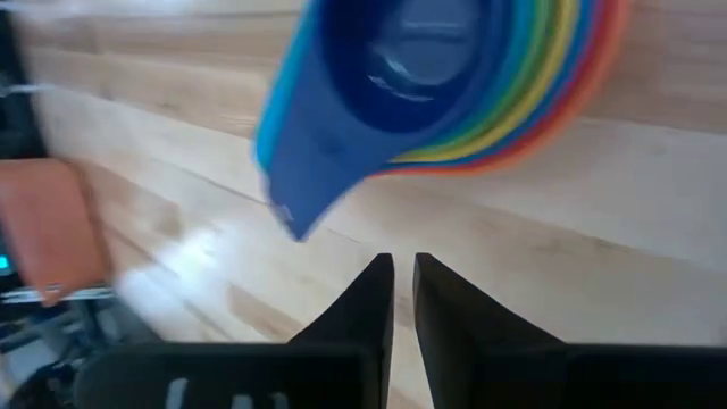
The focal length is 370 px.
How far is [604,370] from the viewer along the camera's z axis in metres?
0.034

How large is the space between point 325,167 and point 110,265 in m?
0.589

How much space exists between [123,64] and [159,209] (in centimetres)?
14.4

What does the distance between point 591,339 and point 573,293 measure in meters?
0.021

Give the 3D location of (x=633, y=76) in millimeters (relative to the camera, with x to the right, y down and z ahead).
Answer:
(87, -43, 120)

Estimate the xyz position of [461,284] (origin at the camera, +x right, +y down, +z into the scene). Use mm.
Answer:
(21, 17, 83)

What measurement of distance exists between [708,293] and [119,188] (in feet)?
1.721

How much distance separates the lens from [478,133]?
100 mm

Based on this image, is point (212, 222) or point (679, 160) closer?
point (679, 160)

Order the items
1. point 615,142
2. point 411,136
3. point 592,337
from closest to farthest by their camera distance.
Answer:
point 411,136, point 615,142, point 592,337

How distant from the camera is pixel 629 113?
0.123 meters

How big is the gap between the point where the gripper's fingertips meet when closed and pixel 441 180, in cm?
7.7

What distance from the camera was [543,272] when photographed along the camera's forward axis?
0.157m

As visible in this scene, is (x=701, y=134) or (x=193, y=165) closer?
(x=701, y=134)

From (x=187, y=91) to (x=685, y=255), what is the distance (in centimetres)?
31.6

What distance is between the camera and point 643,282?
5.33 inches

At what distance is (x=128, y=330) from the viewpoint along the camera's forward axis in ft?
1.987

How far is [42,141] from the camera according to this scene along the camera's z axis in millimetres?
581

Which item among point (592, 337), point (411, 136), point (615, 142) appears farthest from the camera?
point (592, 337)

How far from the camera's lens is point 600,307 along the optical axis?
0.484ft

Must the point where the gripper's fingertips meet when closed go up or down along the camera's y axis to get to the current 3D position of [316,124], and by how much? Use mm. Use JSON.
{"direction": "up", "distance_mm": 46}

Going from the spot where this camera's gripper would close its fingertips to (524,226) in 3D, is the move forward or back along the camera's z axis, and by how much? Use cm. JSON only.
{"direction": "forward", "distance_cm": 4.8}

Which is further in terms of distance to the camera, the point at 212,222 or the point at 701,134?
the point at 212,222

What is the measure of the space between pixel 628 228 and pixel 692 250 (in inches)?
0.75

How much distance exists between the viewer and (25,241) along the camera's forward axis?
56.8 cm

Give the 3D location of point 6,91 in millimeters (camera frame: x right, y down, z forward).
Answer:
(-526, -169, 531)

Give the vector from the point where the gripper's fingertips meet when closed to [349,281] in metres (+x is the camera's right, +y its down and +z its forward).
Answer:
(-0.023, 0.028, 0.127)
